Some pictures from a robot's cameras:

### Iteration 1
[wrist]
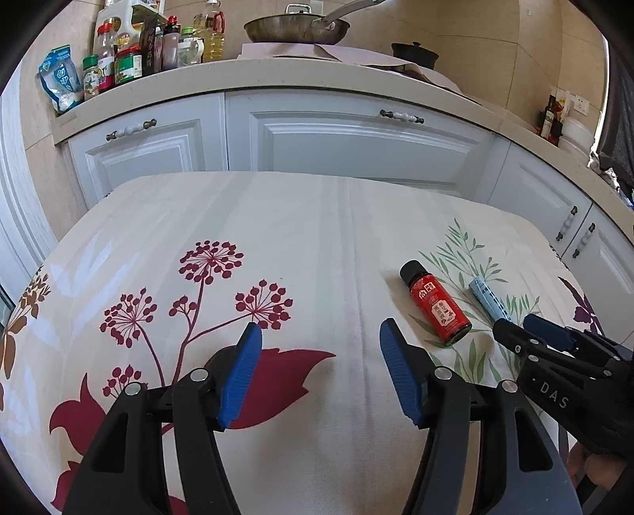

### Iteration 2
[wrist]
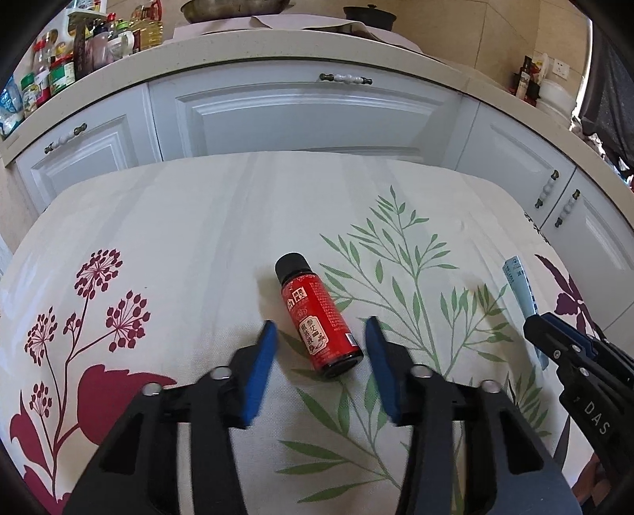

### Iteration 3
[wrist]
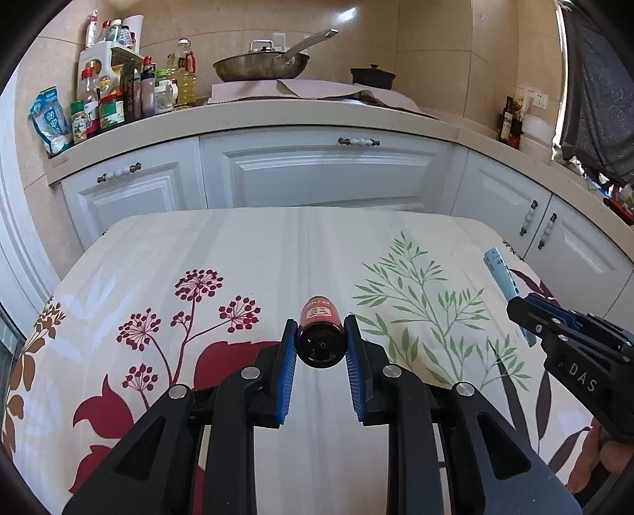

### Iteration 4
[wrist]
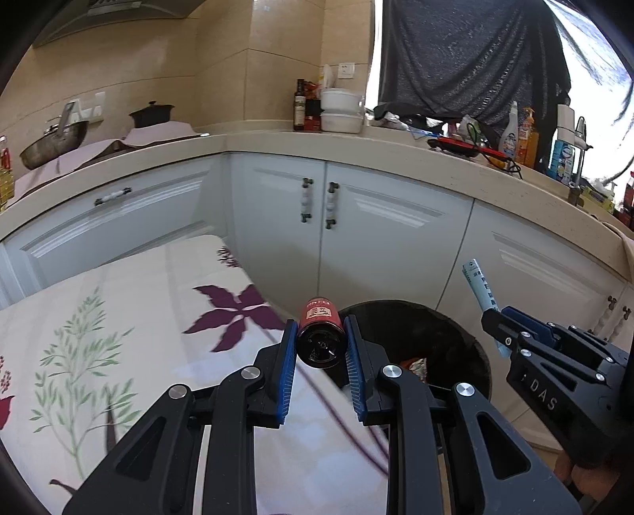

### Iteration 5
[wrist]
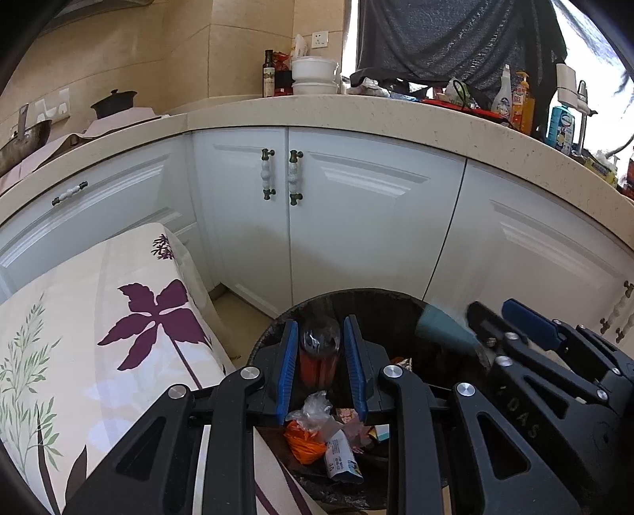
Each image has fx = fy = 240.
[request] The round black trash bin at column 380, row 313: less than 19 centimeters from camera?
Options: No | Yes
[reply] No
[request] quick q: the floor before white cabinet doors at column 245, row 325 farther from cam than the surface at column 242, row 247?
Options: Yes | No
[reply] Yes
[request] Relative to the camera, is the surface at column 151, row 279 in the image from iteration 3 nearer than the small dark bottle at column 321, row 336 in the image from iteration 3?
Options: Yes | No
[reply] No
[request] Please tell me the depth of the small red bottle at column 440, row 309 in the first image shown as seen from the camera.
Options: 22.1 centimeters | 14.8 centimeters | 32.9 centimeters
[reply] 14.8 centimeters
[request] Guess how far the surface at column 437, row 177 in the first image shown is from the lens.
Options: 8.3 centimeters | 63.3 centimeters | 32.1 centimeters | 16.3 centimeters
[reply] 63.3 centimeters
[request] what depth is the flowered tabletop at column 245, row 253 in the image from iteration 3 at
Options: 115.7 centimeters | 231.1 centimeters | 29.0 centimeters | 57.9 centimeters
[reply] 29.0 centimeters
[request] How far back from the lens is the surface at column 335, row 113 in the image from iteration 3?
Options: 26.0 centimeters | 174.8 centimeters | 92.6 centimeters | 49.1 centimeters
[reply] 49.1 centimeters
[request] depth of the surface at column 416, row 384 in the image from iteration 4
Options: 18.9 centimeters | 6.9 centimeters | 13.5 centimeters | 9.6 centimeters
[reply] 6.9 centimeters
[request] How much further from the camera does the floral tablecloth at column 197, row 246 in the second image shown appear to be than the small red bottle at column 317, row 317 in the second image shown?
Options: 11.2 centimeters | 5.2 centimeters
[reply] 5.2 centimeters
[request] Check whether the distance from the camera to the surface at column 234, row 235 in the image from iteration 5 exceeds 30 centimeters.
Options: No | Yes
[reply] Yes
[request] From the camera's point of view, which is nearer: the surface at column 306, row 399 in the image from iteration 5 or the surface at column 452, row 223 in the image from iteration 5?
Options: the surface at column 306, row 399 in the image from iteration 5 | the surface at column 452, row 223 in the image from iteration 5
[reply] the surface at column 306, row 399 in the image from iteration 5
